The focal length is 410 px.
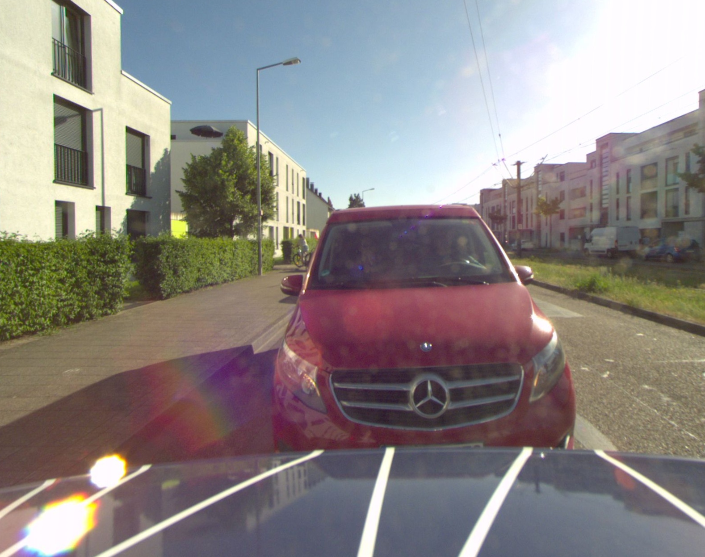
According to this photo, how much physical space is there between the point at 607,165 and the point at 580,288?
42727 mm

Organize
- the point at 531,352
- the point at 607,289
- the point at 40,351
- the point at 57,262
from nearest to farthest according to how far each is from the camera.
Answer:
1. the point at 531,352
2. the point at 40,351
3. the point at 57,262
4. the point at 607,289

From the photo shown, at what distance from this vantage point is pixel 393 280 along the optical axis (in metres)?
5.71

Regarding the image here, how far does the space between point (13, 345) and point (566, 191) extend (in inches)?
2463

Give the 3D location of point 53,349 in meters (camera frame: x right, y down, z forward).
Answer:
(-4.22, 0.98, 6.41)

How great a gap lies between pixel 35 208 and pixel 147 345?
708 cm

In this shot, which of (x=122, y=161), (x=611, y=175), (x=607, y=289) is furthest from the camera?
(x=611, y=175)

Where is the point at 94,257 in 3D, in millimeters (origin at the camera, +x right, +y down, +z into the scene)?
(-4437, -402, 7600)

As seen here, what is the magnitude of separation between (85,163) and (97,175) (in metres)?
0.48

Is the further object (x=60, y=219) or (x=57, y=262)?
(x=60, y=219)

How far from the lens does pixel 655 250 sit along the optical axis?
24898 millimetres

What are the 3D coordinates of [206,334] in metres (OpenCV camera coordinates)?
(-2.43, 0.92, 7.33)

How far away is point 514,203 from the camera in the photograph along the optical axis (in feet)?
238

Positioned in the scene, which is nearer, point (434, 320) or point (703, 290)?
point (434, 320)

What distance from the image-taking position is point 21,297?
633cm

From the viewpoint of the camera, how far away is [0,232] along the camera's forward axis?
1013cm

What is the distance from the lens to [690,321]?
6.15 metres

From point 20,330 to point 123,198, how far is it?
29.4ft

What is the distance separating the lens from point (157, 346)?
6.53m

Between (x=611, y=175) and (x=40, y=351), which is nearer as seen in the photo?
(x=40, y=351)

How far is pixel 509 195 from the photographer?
74831mm

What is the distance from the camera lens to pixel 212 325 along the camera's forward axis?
8.04 metres

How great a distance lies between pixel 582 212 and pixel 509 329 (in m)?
62.1
